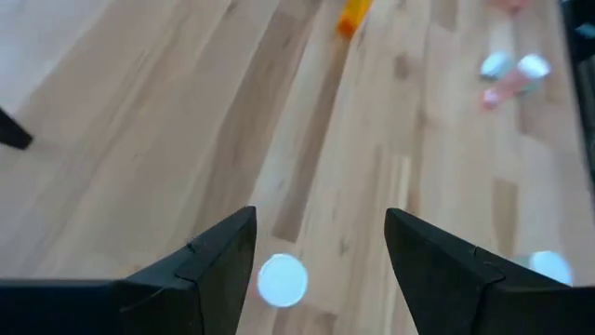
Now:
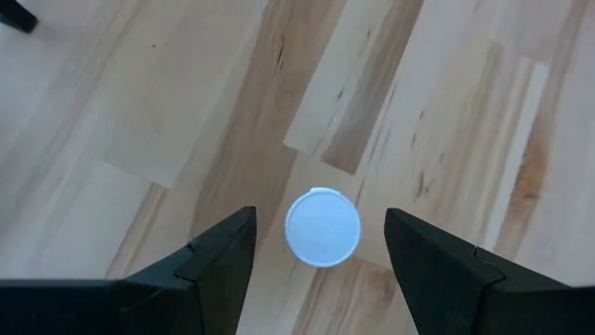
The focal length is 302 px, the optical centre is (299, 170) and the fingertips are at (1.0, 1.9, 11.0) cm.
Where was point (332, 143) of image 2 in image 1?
[278, 222]
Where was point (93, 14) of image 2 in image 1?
[83, 132]
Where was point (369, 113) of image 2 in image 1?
[302, 198]
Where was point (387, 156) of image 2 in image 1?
[317, 228]
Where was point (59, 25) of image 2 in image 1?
[53, 141]
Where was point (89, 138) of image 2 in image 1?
[79, 232]
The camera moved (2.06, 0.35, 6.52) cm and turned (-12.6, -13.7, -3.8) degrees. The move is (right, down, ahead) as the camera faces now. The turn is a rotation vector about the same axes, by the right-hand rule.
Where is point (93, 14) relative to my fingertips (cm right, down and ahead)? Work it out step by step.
In image 1: (83, 132)
Lens distortion: small
Corrected for the turn = (83, 132) rotated by (12.6, 13.7, 3.8) degrees = (174, 60)
Shift in x = 174 - 93 = 81 px
Pixels from centre = 174 - 299 = -125 px
Depth = (focal length * move right - pixels from centre * move ahead) / shift = (302 * 2.06 - (-125) * 6.52) / 81 = (622.12 - (-815)) / 81 = 1437.12 / 81 = 17.7 cm
Right of the camera ≈ -12.2 cm
Down from the camera ≈ -9.2 cm
From the fingertips = (right, down, depth) - fingertips = (-12.2, -9.2, 17.7) - (1.0, 1.9, 11.0) = (-13.2, -11.1, 6.7) cm
Between the fingers? no
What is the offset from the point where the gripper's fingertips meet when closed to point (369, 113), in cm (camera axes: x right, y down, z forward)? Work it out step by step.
In image 1: (302, 198)
Lens distortion: small
Corrected for the turn = (302, 198) rotated by (12.6, 13.7, 3.8) degrees = (377, 133)
Shift in y = 133 - 113 = 20 px
Pixels from centre = 133 - 170 = -37 px
Depth = (focal length * move down - pixels from centre * move ahead) / shift = (302 * 0.35 - (-37) * 6.52) / 20 = (105.7 - (-241.24)) / 20 = 346.94 / 20 = 17.3 cm
Right of the camera = (x - centre x) * depth / focal length = (369 - 299) * 17.3 / 302 = 4.0 cm
Down from the camera = (y - centre y) * depth / focal length = (113 - 170) * 17.3 / 302 = -3.3 cm
From the fingertips = (right, down, depth) - fingertips = (4.0, -3.3, 17.3) - (1.0, 1.9, 11.0) = (3.0, -5.2, 6.3) cm
Between the fingers? no
